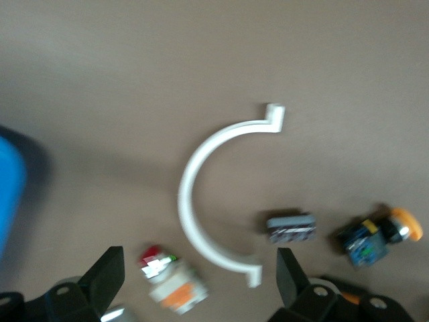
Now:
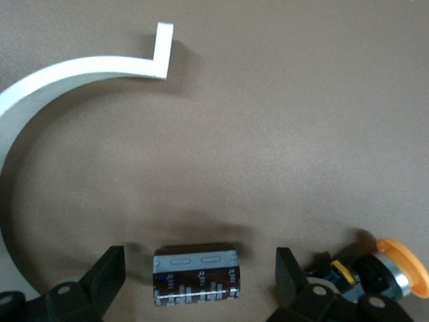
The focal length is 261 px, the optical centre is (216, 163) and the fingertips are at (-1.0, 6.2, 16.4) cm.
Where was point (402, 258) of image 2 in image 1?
[405, 219]
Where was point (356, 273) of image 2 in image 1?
[379, 225]
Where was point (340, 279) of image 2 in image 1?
[366, 231]
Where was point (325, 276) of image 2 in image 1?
[358, 229]
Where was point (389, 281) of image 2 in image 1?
[395, 231]
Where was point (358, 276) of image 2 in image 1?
[380, 227]
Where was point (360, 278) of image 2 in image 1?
[381, 228]
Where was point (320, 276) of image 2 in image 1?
[354, 230]
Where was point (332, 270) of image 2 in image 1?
[362, 226]
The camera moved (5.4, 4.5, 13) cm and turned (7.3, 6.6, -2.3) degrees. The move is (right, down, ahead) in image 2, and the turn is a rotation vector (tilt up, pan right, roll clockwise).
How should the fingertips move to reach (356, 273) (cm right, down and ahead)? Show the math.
In image 1: (379, 225)
Lens distortion: small, but the point shifts too little to triangulate reliably
Estimated depth ≈ 15.8 cm
Right of the camera = (x - centre x) × depth / focal length = (356 - 216) × 15.8 / 261 = 8.5 cm
Down from the camera = (y - centre y) × depth / focal length = (273 - 163) × 15.8 / 261 = 6.7 cm
From the fingertips = (right, down, depth) - fingertips = (8.5, 6.7, 15.8) - (-1.0, 6.2, 16.4) = (9.5, 0.5, -0.6) cm
Between the fingers? no
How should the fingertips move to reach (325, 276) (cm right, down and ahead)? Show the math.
In image 1: (358, 229)
Lens distortion: small, but the point shifts too little to triangulate reliably
Estimated depth ≈ 15.9 cm
Right of the camera = (x - centre x) × depth / focal length = (325 - 216) × 15.9 / 261 = 6.6 cm
Down from the camera = (y - centre y) × depth / focal length = (276 - 163) × 15.9 / 261 = 6.9 cm
From the fingertips = (right, down, depth) - fingertips = (6.6, 6.9, 15.9) - (-1.0, 6.2, 16.4) = (7.6, 0.7, -0.5) cm
Between the fingers? no
